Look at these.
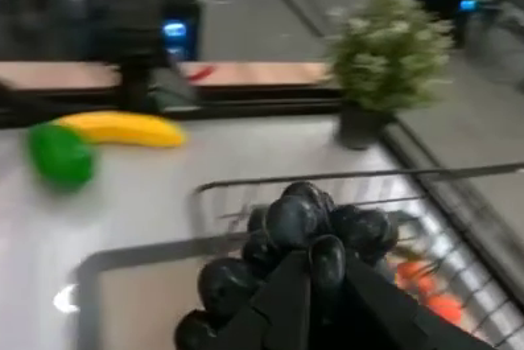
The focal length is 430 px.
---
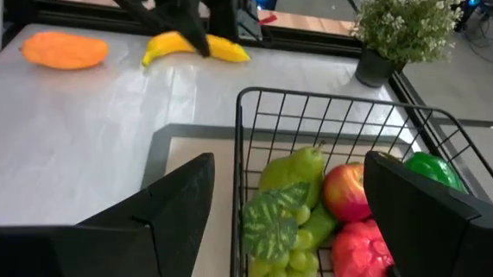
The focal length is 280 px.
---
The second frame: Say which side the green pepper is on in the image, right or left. Right
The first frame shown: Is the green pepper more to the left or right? Left
